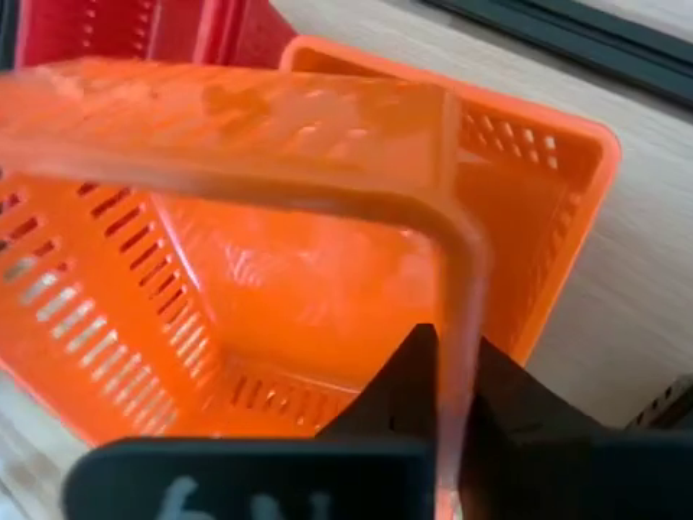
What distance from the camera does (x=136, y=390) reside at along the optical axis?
187 millimetres

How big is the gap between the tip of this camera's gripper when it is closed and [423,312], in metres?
0.066

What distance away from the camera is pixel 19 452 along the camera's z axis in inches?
21.27

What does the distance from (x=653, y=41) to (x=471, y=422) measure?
0.616ft

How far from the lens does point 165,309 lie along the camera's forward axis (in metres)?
0.196

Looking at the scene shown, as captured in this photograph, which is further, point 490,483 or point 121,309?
point 121,309

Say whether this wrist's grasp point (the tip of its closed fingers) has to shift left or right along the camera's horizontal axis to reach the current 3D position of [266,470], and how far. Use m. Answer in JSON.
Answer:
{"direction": "left", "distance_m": 0.027}

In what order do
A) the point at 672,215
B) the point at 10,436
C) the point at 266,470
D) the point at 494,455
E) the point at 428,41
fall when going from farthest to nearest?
1. the point at 10,436
2. the point at 428,41
3. the point at 672,215
4. the point at 494,455
5. the point at 266,470

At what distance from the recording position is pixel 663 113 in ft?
0.583

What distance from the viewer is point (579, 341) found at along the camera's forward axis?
20.5 centimetres

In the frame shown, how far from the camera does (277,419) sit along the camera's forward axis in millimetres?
203

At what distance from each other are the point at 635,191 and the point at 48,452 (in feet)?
1.914

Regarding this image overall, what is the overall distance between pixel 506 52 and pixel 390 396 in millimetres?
191

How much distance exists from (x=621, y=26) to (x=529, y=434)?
19.7cm

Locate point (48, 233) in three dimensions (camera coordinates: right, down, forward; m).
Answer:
(-0.093, -0.008, 0.154)

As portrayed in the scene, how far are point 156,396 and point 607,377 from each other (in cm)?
19.4

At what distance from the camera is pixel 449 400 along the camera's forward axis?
7.3 cm

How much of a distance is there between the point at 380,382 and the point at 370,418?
0.038ft

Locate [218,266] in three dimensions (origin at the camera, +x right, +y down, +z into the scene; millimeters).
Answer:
(-51, 3, 195)

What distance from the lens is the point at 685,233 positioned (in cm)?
17.6

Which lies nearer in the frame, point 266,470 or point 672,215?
point 266,470

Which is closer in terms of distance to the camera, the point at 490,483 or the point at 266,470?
the point at 266,470

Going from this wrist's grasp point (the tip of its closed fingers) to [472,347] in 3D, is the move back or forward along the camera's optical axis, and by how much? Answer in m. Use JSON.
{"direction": "back", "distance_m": 0.039}

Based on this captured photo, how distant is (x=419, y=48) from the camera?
8.93 inches

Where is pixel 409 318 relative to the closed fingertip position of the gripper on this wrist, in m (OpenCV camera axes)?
(0.003, 0.004, 0.070)

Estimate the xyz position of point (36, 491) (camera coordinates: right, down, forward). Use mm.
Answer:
(-331, 250, 530)

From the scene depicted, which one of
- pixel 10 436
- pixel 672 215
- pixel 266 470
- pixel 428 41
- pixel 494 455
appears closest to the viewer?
pixel 266 470
